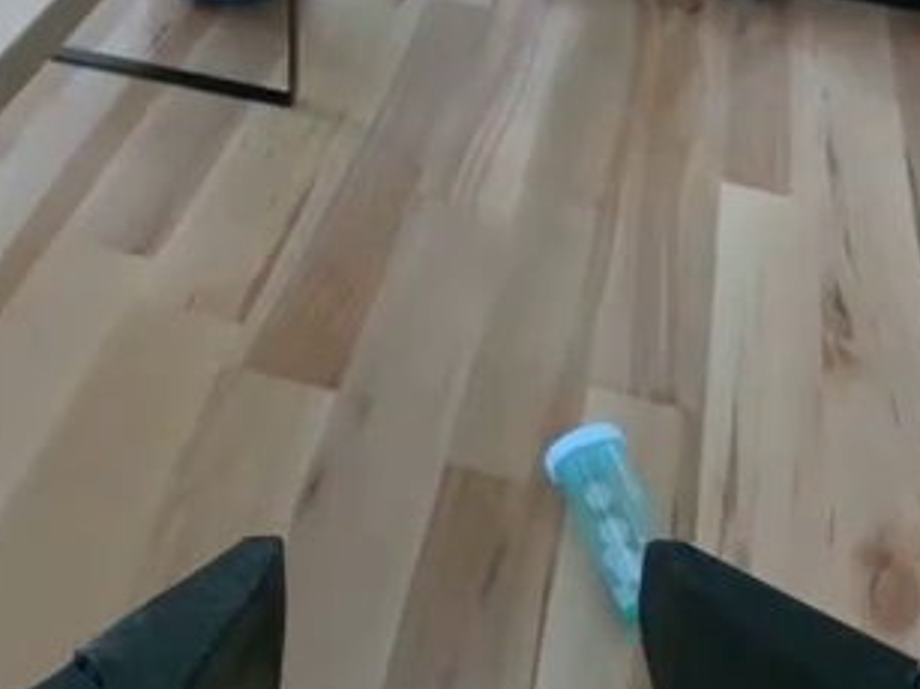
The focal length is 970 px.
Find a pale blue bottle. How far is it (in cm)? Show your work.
Position in the image: (588, 459)
Endpoints: (582, 538), (649, 503)
Apparent size = √((649 − 582)² + (538 − 503)²) = 76 px
Real size ≈ 2.4 cm
Depth = focal length × real size / apparent size = 970 × 2.4 / 76 = 30.6 cm
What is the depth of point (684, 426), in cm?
35.5
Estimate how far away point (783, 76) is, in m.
0.506
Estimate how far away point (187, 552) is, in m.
0.311
